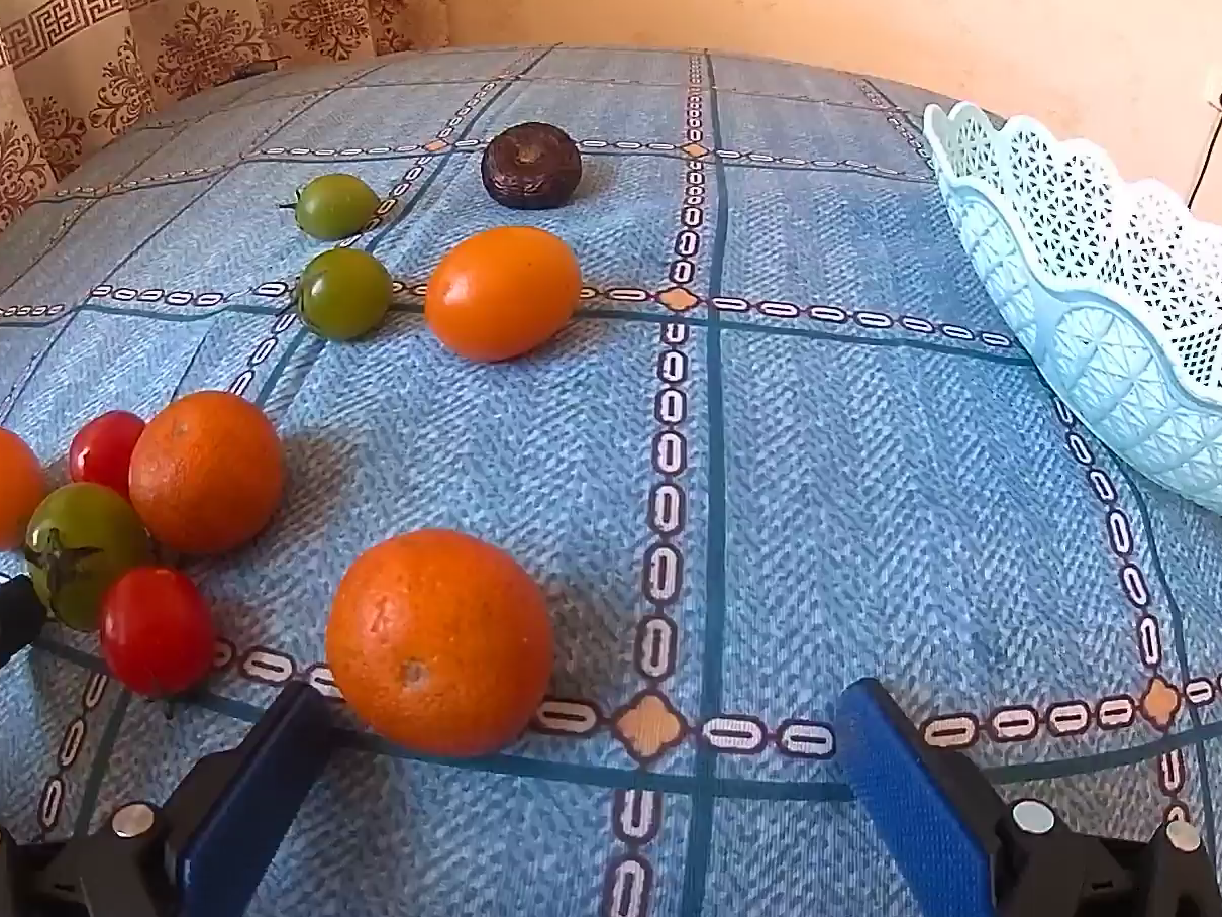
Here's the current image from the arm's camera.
**Question:** Which of the dark fruit at column 529, row 165 or the oval orange fruit at column 439, row 643 would a ball rolled straight from the camera at constant speed hit first, if aimed at each in turn?
**Answer:** The oval orange fruit.

**Question:** Which statement about distance from the camera is false: the dark fruit at column 529, row 165 is nearer or the oval orange fruit at column 439, row 643 is nearer?
**Answer:** The dark fruit is nearer.

